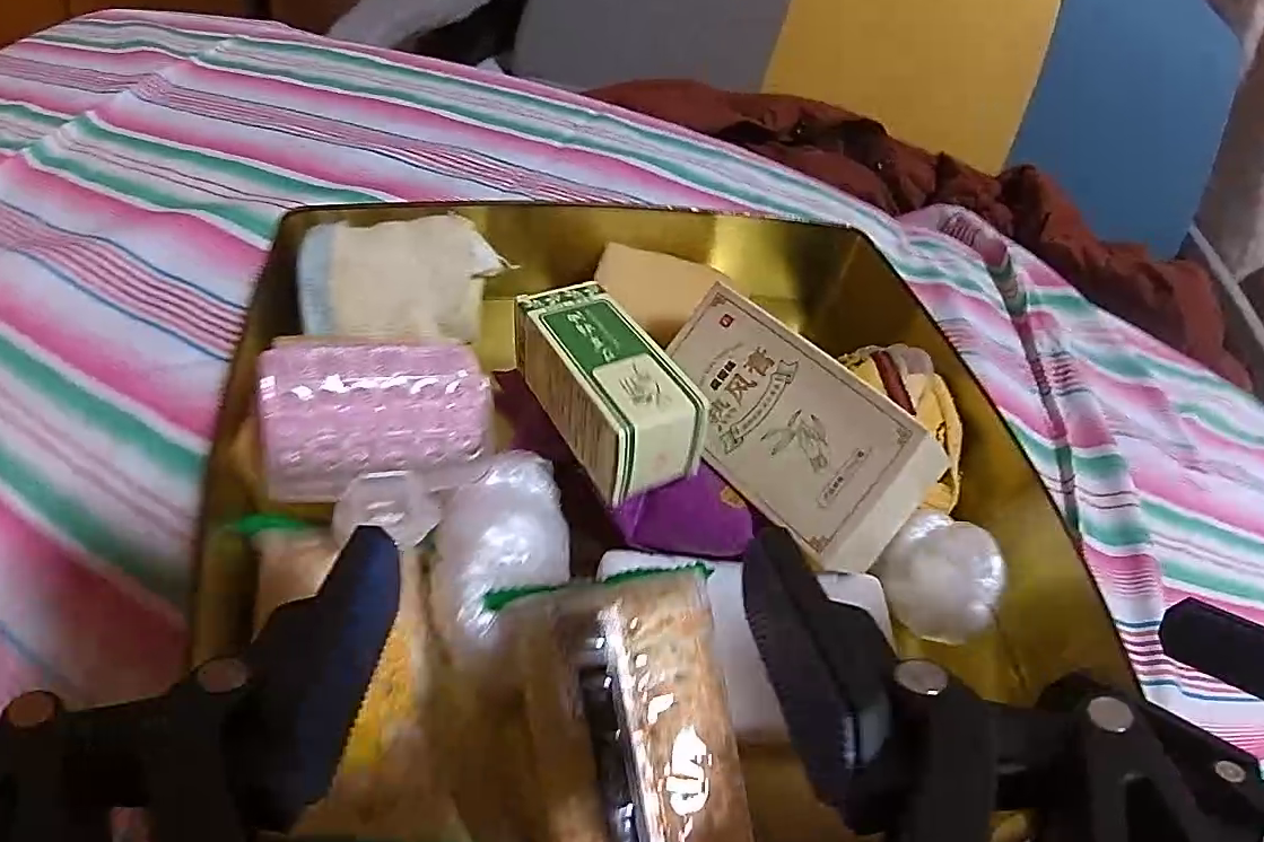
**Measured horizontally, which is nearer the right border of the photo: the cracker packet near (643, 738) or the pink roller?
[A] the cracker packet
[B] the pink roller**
[A] the cracker packet

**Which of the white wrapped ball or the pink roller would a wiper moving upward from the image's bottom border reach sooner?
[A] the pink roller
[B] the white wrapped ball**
[B] the white wrapped ball

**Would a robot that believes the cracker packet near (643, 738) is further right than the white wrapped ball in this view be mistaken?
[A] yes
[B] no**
[A] yes

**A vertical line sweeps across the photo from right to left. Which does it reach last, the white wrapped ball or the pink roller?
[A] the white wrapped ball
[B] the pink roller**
[B] the pink roller

